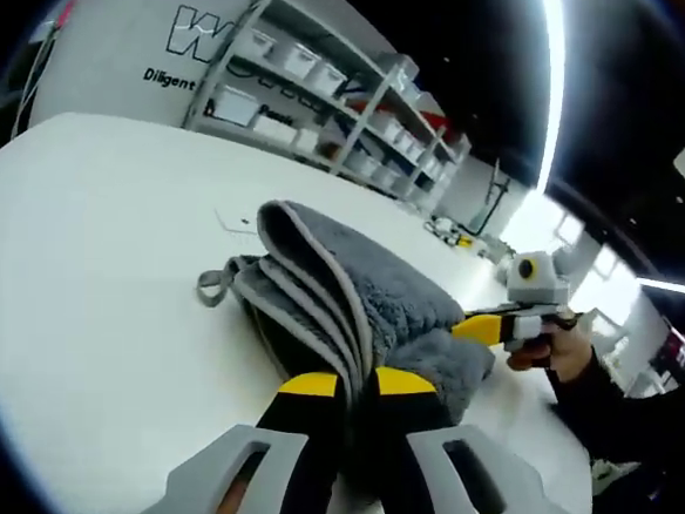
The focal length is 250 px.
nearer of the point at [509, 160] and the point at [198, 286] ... point at [198, 286]
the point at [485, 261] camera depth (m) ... 1.47
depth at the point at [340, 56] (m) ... 1.95
